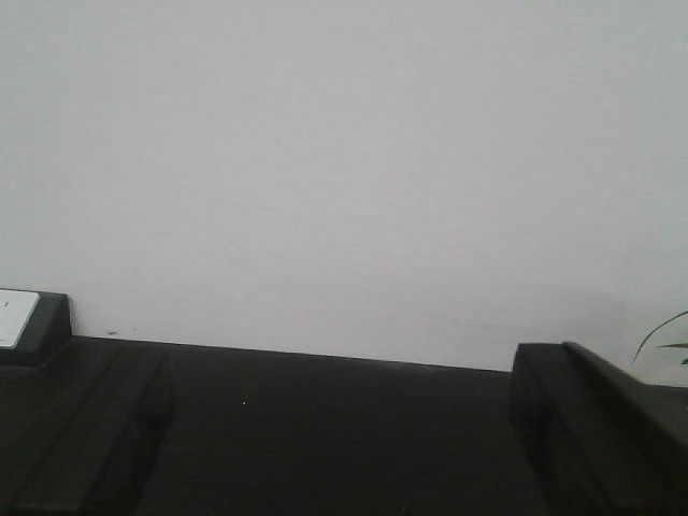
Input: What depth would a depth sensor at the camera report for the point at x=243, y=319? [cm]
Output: 79.8 cm
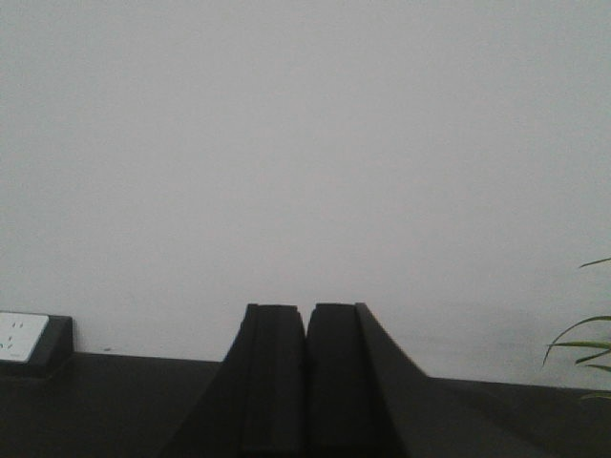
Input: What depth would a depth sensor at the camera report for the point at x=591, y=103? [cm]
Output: 75.7 cm
